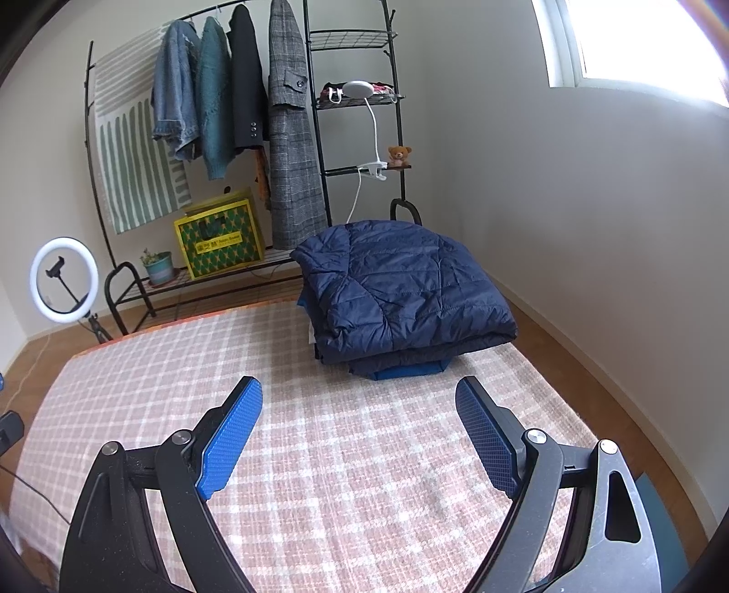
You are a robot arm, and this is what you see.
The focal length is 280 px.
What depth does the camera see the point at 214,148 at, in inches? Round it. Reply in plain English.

Along the camera's viewing axis, the point at 214,148 is 27 in out.

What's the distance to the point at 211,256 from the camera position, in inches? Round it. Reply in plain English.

Seen from the camera, the point at 211,256 lies at a depth of 39 in.

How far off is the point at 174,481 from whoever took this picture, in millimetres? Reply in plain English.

Looking through the camera, the point at 174,481 is about 51 mm away.

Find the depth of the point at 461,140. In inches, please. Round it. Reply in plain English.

From the viewpoint of this photo, the point at 461,140 is 44 in away.

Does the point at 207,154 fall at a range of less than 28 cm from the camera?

No.

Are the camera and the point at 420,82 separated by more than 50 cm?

Yes.

